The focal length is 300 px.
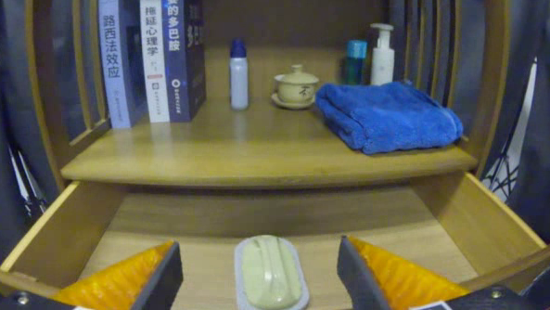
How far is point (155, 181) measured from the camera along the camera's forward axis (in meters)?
0.317

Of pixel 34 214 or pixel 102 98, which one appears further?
pixel 34 214

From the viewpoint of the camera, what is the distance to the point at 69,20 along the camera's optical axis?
49.1 centimetres

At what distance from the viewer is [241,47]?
1.694 feet

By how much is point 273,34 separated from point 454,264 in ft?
1.908

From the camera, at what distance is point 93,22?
357 millimetres

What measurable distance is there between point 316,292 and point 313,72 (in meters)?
0.506

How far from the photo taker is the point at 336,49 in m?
0.619

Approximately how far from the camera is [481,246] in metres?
0.306

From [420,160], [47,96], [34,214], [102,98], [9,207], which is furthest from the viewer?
[34,214]

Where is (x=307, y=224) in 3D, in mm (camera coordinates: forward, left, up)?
(431, -48, -116)

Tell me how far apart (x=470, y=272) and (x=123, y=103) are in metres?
0.579

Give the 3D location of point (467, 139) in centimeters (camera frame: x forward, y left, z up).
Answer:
(37.6, -27.9, 1.9)

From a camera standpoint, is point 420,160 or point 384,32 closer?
point 420,160

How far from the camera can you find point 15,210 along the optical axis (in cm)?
50.1

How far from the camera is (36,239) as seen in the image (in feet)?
0.735

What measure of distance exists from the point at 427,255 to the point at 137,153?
41.2cm

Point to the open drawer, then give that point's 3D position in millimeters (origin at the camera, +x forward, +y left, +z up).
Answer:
(69, 240), at (283, 237, -122)
